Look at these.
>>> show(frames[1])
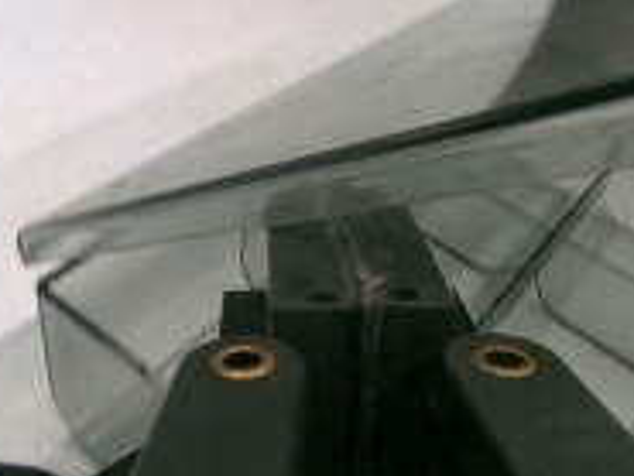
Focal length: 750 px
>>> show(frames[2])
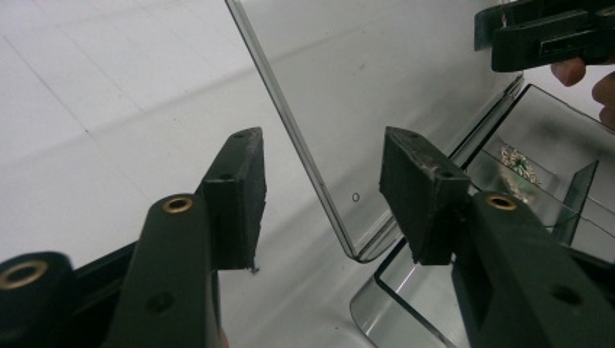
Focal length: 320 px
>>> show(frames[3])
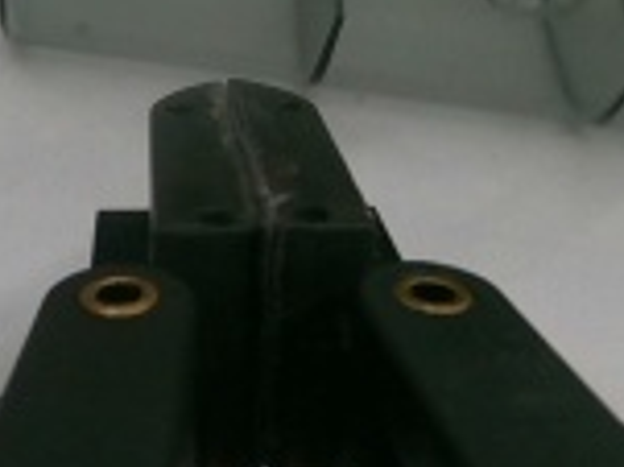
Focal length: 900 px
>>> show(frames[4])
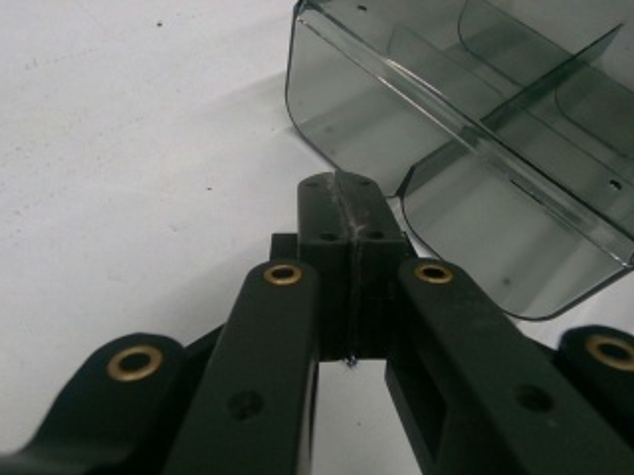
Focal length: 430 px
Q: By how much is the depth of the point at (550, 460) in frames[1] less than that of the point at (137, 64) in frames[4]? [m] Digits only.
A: 0.116
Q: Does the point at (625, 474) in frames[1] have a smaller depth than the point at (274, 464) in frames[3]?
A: yes
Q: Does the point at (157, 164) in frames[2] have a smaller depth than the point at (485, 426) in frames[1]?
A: no
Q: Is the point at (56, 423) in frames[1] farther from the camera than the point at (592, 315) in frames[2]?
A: yes
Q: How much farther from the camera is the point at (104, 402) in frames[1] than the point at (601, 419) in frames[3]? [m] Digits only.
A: 0.068
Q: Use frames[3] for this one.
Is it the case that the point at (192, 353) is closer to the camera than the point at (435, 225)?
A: yes
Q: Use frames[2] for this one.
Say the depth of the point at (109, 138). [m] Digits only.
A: 0.170
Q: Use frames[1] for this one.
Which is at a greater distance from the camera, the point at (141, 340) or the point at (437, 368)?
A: point at (141, 340)
